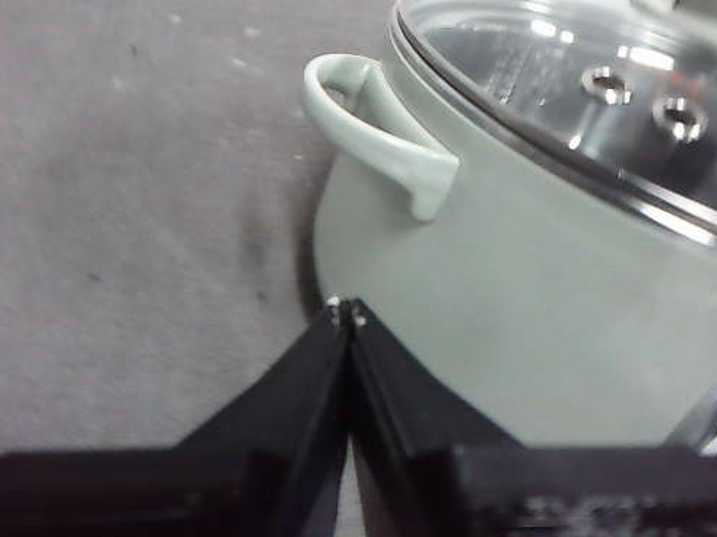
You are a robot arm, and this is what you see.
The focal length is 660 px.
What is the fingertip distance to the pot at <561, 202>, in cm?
9.0
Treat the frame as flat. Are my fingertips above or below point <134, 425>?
above
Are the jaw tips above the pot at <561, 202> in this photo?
no
